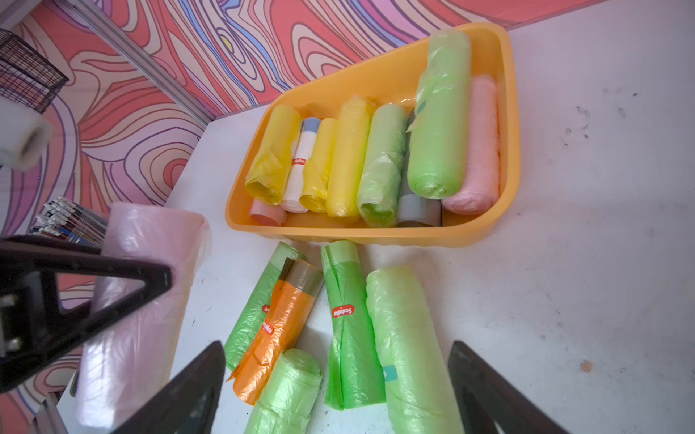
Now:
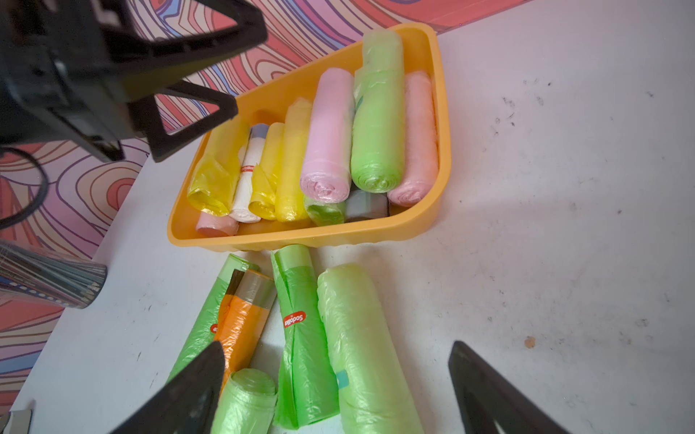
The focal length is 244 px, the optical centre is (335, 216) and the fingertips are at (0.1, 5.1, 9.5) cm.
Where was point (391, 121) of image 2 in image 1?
[453, 129]
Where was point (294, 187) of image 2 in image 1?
[346, 185]
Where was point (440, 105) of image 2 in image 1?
[510, 113]
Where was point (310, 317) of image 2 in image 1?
[359, 310]
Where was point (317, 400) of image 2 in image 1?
[364, 388]
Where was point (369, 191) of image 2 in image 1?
[424, 197]
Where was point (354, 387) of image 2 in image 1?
[403, 383]
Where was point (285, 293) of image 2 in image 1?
[335, 285]
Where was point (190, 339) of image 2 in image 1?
[244, 315]
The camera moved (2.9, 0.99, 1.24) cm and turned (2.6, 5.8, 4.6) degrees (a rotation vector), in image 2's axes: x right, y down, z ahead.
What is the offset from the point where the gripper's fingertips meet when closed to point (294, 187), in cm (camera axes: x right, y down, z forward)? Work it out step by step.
Match in image 1: (346, 185)
Lens distortion: small
Without the rotation = (346, 185) rotated by (-2.6, -5.8, -4.6) degrees = (319, 196)
Disparity in x = 319 − 294 = 25 px
Pixels from centre = 319 − 335 = -16 px
Depth = (focal length × move right − pixels from centre × move ahead) / disparity = (244 × 2.9 − (-16) × 1.24) / 25 = (707.6 − (-19.84)) / 25 = 727.44 / 25 = 29.1 cm
Right of the camera ≈ -4.9 cm
Down from the camera ≈ -3.3 cm
Offset = (right, down, depth) − fingertips = (-4.9, -3.3, 29.1) − (0.1, 5.1, 9.5) = (-5.0, -8.4, 19.6) cm
Between the fingers? no
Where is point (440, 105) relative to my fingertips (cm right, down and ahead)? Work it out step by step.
Match in image 1: (510, 113)
Lens distortion: small
Without the rotation = (510, 113) rotated by (-2.6, -5.8, -4.6) degrees = (465, 120)
Disparity in x = 465 − 440 = 25 px
Pixels from centre = 465 − 335 = 130 px
Depth = (focal length × move right − pixels from centre × move ahead) / disparity = (244 × 2.9 − 130 × 1.24) / 25 = (707.6 − 161.2) / 25 = 546.4 / 25 = 21.9 cm
Right of the camera ≈ 9.5 cm
Down from the camera ≈ -9.4 cm
Offset = (right, down, depth) − fingertips = (9.5, -9.4, 21.9) − (0.1, 5.1, 9.5) = (9.4, -14.5, 12.4) cm
Between the fingers? no
